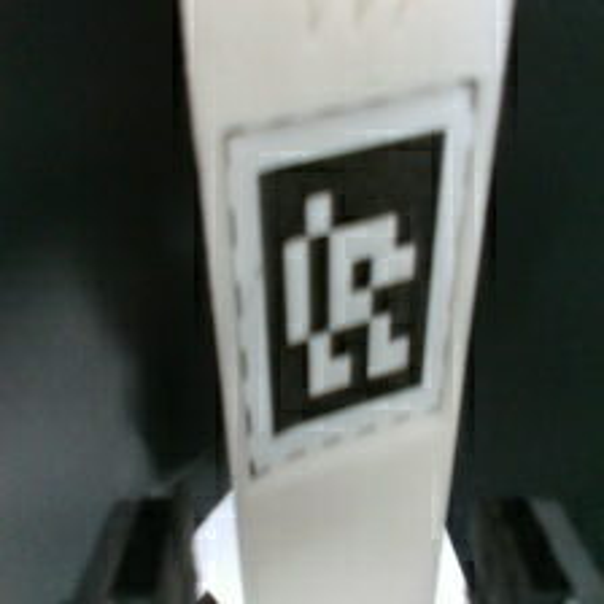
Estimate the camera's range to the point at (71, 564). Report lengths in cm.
About 9.1 centimeters from the camera.

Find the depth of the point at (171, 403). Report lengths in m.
Depth: 0.084 meters.

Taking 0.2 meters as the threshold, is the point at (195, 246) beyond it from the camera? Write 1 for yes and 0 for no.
0

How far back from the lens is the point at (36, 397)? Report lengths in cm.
Somewhere near 7.7 centimeters.

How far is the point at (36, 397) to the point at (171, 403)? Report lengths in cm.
2.3 centimeters

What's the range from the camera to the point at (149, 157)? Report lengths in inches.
Roughly 2.7 inches.

